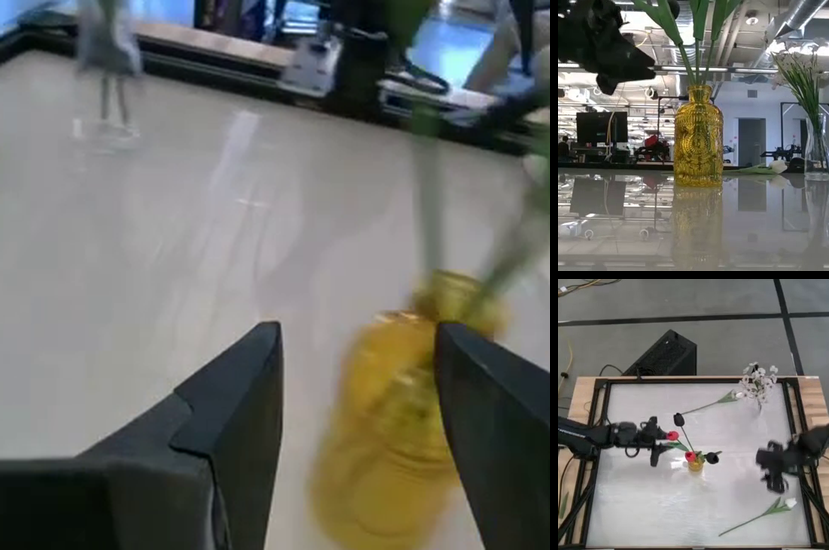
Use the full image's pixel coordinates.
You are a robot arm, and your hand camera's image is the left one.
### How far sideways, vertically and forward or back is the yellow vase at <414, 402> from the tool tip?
2.8 centimeters to the right / 6.2 centimeters down / 7.2 centimeters forward

